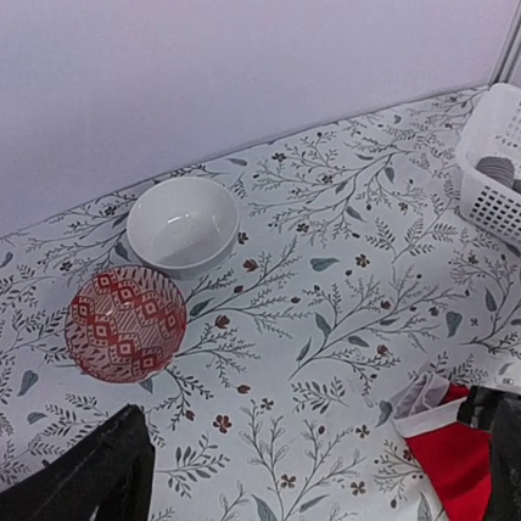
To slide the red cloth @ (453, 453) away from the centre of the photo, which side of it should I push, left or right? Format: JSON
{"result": "left"}
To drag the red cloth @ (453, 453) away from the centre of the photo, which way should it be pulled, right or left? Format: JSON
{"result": "right"}
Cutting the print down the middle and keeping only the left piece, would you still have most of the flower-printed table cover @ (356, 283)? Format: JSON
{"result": "no"}
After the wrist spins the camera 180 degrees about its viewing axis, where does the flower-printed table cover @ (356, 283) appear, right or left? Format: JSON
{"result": "left"}
